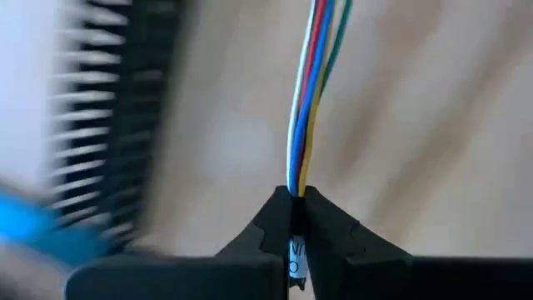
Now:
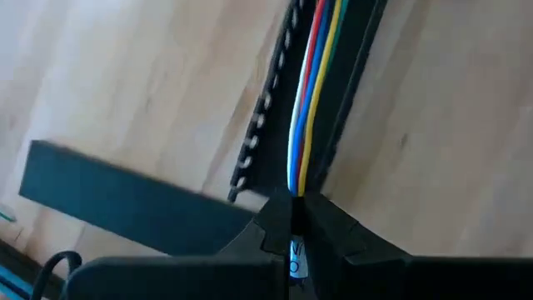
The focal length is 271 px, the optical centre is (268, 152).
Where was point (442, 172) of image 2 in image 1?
[250, 212]
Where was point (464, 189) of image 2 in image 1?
hidden
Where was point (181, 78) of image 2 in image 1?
[57, 118]
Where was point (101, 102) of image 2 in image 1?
[3, 134]
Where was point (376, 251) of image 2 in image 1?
on the gripper
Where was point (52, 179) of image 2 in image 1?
out of view
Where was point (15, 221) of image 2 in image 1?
out of view
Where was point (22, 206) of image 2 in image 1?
out of view
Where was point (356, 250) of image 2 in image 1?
on the gripper
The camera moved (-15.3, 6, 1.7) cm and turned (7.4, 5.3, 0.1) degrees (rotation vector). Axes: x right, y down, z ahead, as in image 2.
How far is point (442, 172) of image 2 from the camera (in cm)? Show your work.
Same point in image 1: (250, 212)
Lens distortion: small
With the camera's turn undone = (250, 212) rotated by (-7.4, -5.3, -0.1) degrees = (224, 251)
Shift in x = 224 − 442 = -218 px
Pixels from centre = 224 − 268 = -44 px
Depth = (focal length × move right − pixels from centre × move ahead) / shift = (271 × (-15.3) − (-44) × 1.7) / (-218) = (-4146.3 − (-74.8)) / (-218) = -4071.5 / (-218) = 18.7 cm
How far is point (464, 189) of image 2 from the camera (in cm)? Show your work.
Same point in image 1: hidden, so can't triangulate
Depth ≈ 18.2 cm
